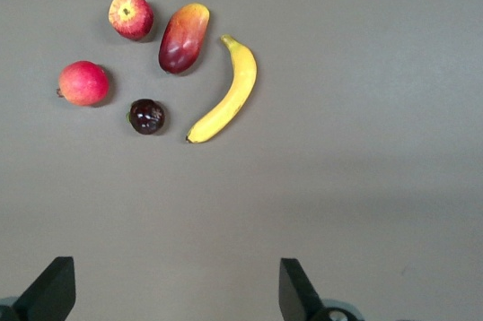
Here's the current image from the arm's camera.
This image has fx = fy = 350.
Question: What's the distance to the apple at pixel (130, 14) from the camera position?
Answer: approx. 54.8 centimeters

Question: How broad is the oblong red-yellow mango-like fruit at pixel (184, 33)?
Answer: approx. 6.2 centimeters

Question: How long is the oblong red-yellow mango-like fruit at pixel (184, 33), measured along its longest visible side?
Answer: approx. 11.8 centimeters

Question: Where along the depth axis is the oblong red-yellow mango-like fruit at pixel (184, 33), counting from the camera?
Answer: approx. 54.9 centimeters

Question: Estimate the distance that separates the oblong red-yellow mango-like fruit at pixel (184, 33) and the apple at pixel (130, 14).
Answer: approx. 9.0 centimeters

